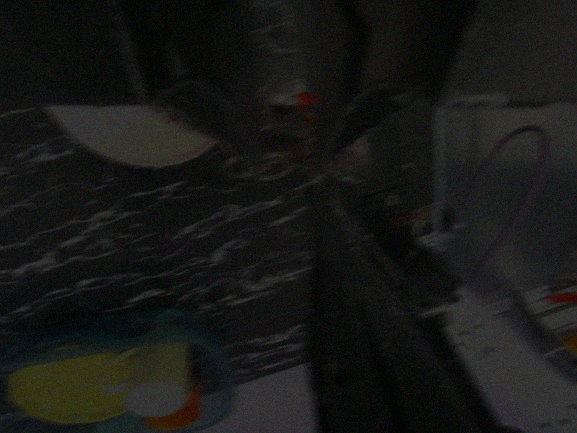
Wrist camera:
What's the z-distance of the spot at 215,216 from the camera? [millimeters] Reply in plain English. Relative to the camera, the spot at 215,216 sits at a depth of 480 millimetres.
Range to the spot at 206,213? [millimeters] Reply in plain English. In this image, the depth of the spot at 206,213 is roughly 474 millimetres.
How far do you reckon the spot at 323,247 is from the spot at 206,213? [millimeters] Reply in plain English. A string stretched from the spot at 323,247 to the spot at 206,213 would measure 345 millimetres.
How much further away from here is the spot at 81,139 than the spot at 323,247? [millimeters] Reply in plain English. In this image, the spot at 81,139 is behind the spot at 323,247 by roughly 229 millimetres.
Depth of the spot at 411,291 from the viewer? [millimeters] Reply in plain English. The spot at 411,291 sits 440 millimetres from the camera.
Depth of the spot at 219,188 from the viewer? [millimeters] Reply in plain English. From the viewpoint of this photo, the spot at 219,188 is 459 millimetres away.
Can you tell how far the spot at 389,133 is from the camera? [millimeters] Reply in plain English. From the lens, the spot at 389,133 is about 460 millimetres away.
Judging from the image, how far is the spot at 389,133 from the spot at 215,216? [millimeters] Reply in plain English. Taking depth into account, the spot at 389,133 and the spot at 215,216 are 257 millimetres apart.
